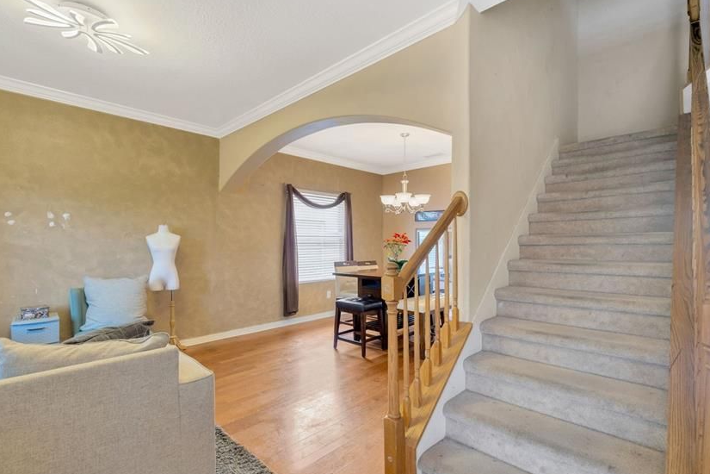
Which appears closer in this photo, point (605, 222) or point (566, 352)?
point (566, 352)

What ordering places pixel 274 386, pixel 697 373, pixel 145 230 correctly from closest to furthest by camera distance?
pixel 697 373
pixel 274 386
pixel 145 230

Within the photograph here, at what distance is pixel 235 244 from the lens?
4.63 m

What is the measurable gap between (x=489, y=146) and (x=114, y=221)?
370 centimetres

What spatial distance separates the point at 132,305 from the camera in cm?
325

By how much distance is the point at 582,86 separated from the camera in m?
4.38

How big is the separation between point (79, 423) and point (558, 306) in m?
2.53

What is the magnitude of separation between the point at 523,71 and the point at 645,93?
2188mm

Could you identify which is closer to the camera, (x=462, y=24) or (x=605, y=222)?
(x=462, y=24)

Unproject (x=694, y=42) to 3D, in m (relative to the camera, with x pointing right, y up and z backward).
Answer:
(2.15, 1.23, -2.31)

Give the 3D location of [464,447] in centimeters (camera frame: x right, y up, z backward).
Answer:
(56, -110, -181)

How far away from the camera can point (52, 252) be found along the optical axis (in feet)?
10.4

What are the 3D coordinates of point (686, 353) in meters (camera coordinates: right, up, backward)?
(1.38, -0.49, -1.50)

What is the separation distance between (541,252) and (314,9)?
7.60 ft

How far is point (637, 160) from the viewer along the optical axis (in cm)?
302

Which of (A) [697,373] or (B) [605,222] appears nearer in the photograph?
(A) [697,373]

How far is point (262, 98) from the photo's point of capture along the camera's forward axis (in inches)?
134

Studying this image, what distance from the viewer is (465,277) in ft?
7.14

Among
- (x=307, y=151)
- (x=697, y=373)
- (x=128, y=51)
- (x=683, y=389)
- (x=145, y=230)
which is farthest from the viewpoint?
(x=307, y=151)

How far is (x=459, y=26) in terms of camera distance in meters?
2.20

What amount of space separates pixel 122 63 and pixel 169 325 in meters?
2.74

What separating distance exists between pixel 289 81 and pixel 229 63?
538mm

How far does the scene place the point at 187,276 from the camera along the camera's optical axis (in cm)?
410
